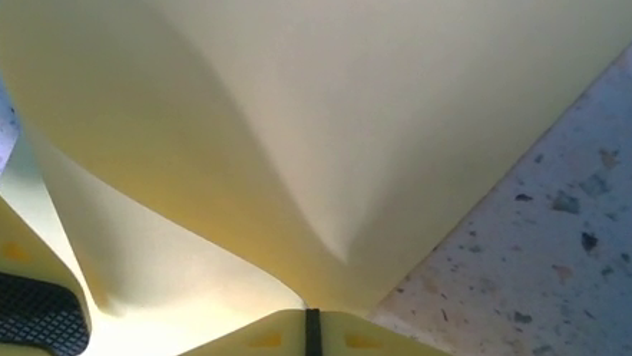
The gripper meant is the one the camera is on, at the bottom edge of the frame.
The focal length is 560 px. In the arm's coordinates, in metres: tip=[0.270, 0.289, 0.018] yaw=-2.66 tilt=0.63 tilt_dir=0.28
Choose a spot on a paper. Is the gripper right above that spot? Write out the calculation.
Paper: pixel (298, 7)
Where the gripper would land: (347, 308)
Offset right in the image ≈ -0.008 m
Offset up in the image ≈ 0.053 m
Image right, in the arm's axes = (cos(yaw), sin(yaw)) = (cos(-2.66), sin(-2.66)) = (-0.886, -0.463)
Image up, in the arm's axes = (-sin(yaw), cos(yaw)) = (0.463, -0.886)
Move = offset right × image right + offset up × image up = -0.008 × (-0.886, -0.463) + 0.053 × (0.463, -0.886) = (0.032, -0.043) m
Goal = tip + move = (0.270, 0.289) + (0.032, -0.043) = (0.302, 0.246) m
Distance to move = √(0.032² + (-0.043)²) = 0.054 m
Lined up (within 0.02 m)? 0.054 ≥ 0.02, so no
